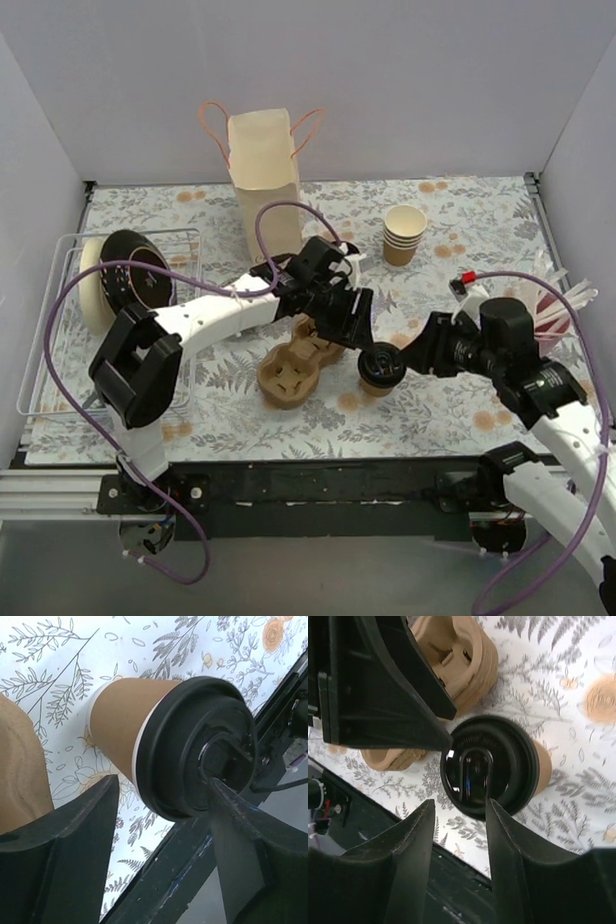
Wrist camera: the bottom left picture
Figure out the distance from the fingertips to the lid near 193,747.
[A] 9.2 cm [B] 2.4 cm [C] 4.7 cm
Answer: B
